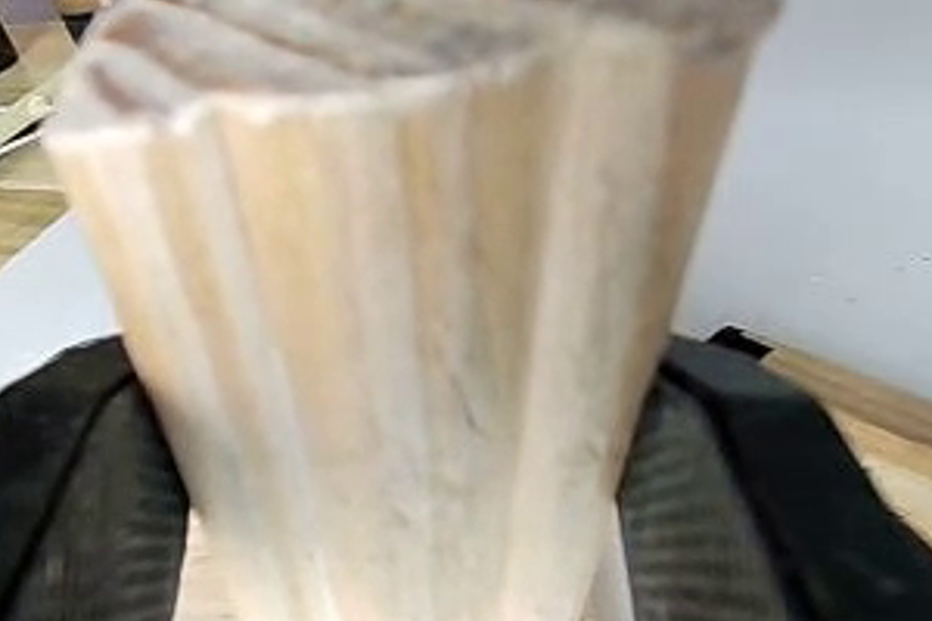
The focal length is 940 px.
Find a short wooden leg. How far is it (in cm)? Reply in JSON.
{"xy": [414, 361], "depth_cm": 7.3}
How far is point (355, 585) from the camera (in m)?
0.09
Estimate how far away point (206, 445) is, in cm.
8.2
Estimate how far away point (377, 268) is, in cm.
6.8
